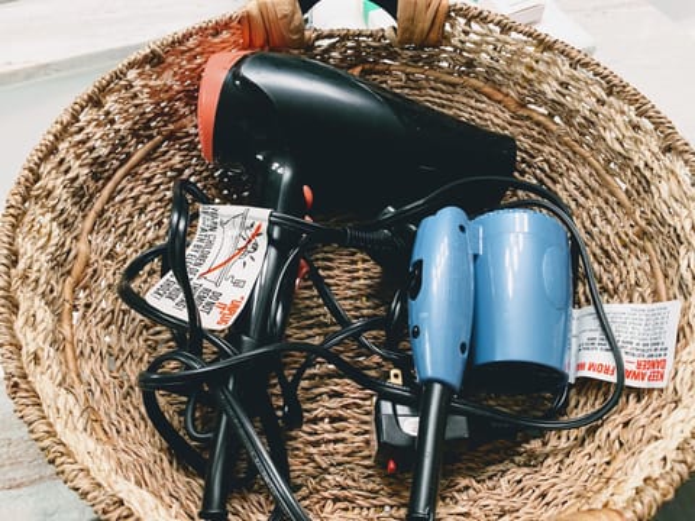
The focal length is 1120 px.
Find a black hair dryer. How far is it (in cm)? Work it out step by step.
Location: (340, 132)
Opposite edges: (199, 94), (511, 172)
Size in pixels = √((511 - 199)² + (172 - 94)²) = 322 px
Real size ≈ 22.3 cm
Distance from the camera = focal length × real size / size in pixels = 1120 × 22.3 / 322 = 77.6 cm
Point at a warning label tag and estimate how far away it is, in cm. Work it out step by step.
Location: (217, 265)
Opposite edges: (183, 319), (254, 207)
Size in pixels = √((254 - 183)² + (319 - 207)²) = 133 px
Real size ≈ 8.8 cm
Distance from the camera = focal length × real size / size in pixels = 1120 × 8.8 / 133 = 74.1 cm
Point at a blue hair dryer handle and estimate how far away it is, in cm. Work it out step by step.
Location: (442, 297)
Opposite edges: (440, 382), (446, 207)
Size in pixels = √((446 - 440)² + (382 - 207)²) = 175 px
Real size ≈ 11.0 cm
Distance from the camera = focal length × real size / size in pixels = 1120 × 11.0 / 175 = 70.4 cm
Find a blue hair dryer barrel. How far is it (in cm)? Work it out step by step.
Location: (520, 303)
Opposite edges: (519, 392), (521, 210)
Size in pixels = √((521 - 519)² + (392 - 210)²) = 182 px
Real size ≈ 11.6 cm
Distance from the camera = focal length × real size / size in pixels = 1120 × 11.6 / 182 = 71.4 cm
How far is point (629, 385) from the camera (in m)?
0.71
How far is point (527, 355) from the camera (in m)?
0.69
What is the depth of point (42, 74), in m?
0.98
